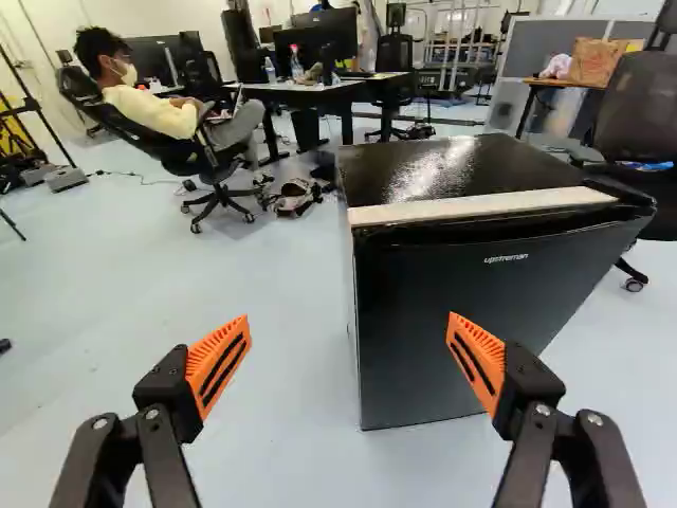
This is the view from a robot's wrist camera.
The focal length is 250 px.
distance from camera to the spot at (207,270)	1545 mm
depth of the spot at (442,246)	362 mm
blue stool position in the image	blue stool not visible
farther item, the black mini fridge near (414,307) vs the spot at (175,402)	the black mini fridge near (414,307)
